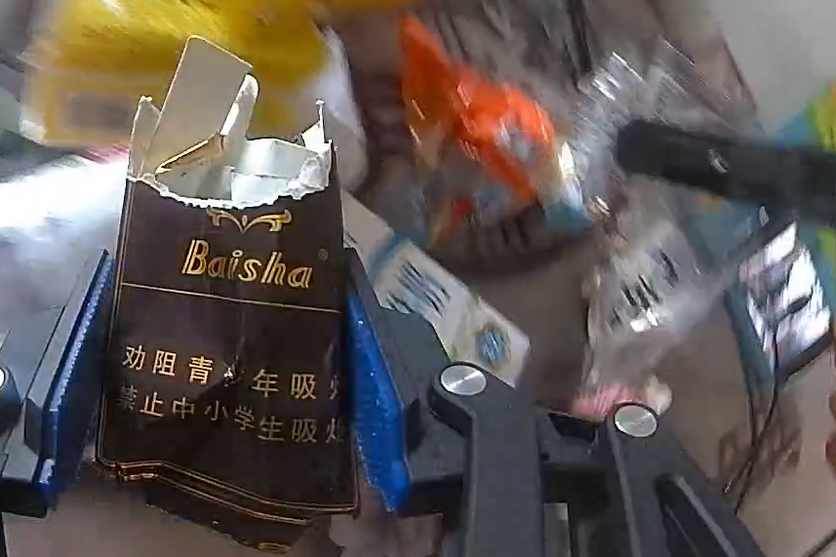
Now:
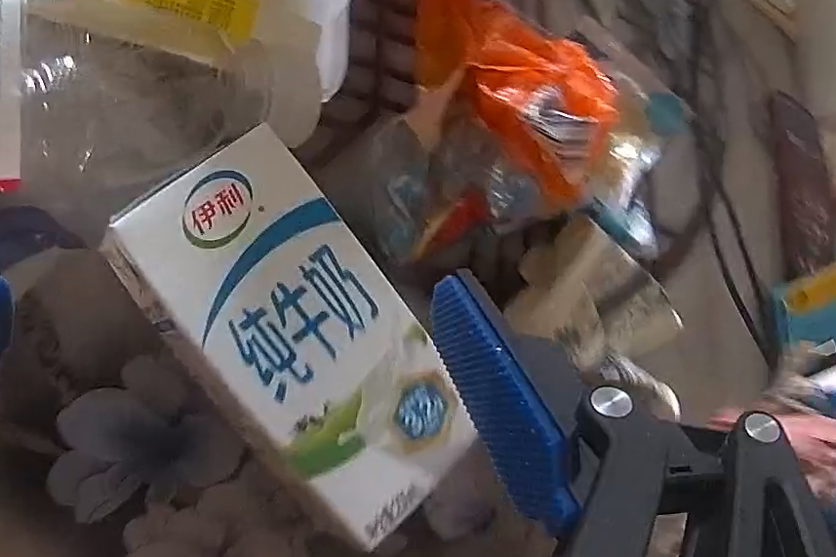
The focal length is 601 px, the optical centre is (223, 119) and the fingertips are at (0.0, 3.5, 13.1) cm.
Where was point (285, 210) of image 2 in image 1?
[376, 244]
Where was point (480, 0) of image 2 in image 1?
[446, 64]
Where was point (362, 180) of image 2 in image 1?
[395, 205]
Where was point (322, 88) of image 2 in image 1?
[356, 154]
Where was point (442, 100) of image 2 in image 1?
[436, 142]
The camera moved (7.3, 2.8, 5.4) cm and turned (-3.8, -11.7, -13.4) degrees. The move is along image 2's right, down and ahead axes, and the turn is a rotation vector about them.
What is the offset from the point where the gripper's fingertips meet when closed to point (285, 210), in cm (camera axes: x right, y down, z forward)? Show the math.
Match in image 1: (376, 244)
Lens distortion: small
Corrected for the turn = (376, 244) rotated by (3.8, 11.7, 13.4) degrees = (480, 259)
Parallax in x = 480 - 285 = 195 px
Pixels from centre = 480 - 223 = 257 px
Depth = (focal length * move right - pixels from centre * move ahead) / parallax = (601 * 7.3 - 257 * 5.4) / 195 = (4387.3 - 1387.8) / 195 = 2999.5 / 195 = 15.4 cm
Right of the camera = (x - centre x) * depth / focal length = (285 - 223) * 15.4 / 601 = 1.6 cm
Down from the camera = (y - centre y) * depth / focal length = (210 - 119) * 15.4 / 601 = 2.3 cm
Offset = (right, down, depth) - fingertips = (1.6, 2.3, 15.4) - (0.0, 3.5, 13.1) = (1.6, -1.2, 2.3) cm
Is that point where the fingertips would close? no
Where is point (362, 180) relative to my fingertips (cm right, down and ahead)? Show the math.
Match in image 1: (395, 205)
Lens distortion: small
Corrected for the turn = (395, 205) rotated by (3.8, 11.7, 13.4) degrees = (512, 225)
Parallax in x = 512 - 362 = 150 px
Pixels from centre = 512 - 223 = 289 px
Depth = (focal length * move right - pixels from centre * move ahead) / parallax = (601 * 7.3 - 289 * 5.4) / 150 = (4387.3 - 1560.6) / 150 = 2826.7 / 150 = 18.8 cm
Right of the camera: about 4.5 cm
Down from the camera: about 2.0 cm
Offset = (right, down, depth) - fingertips = (4.5, 2.0, 18.8) - (0.0, 3.5, 13.1) = (4.5, -1.5, 5.7) cm
Is that point where the fingertips would close? no
